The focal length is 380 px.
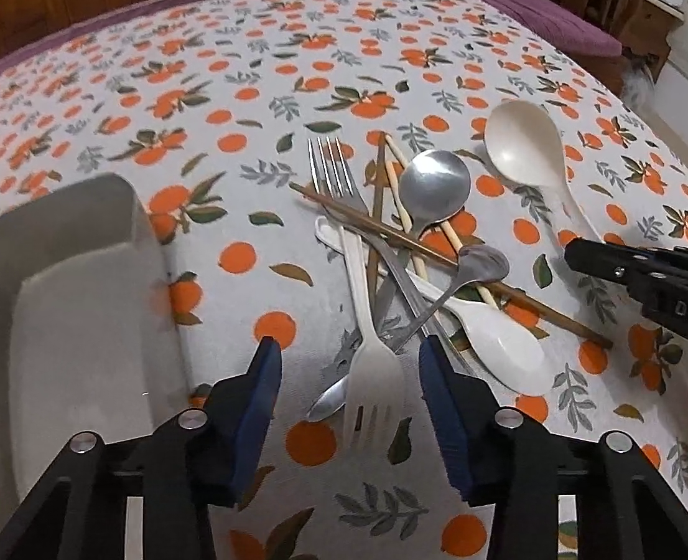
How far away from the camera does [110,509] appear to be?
59 mm

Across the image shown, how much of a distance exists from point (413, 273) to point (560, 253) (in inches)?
4.12

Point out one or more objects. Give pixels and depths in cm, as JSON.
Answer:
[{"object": "white fork", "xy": [374, 368], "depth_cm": 15.0}]

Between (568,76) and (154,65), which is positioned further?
(568,76)

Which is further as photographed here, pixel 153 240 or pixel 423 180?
pixel 423 180

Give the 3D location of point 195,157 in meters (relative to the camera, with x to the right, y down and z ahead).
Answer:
(-0.107, -0.085, 0.249)

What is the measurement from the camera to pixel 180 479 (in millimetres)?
62

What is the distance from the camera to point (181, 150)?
0.829 ft

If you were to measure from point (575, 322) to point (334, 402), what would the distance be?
5.60 inches

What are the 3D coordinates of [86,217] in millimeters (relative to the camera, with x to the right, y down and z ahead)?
(-144, -32, 176)

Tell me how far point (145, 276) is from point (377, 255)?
0.388 ft

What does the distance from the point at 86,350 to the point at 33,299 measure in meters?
0.059

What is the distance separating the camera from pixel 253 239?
21.4 cm

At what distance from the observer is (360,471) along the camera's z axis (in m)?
0.152

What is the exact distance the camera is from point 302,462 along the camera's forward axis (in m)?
0.153

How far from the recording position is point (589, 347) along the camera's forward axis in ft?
0.602

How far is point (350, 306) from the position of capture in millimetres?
195

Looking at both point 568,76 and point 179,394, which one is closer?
point 179,394
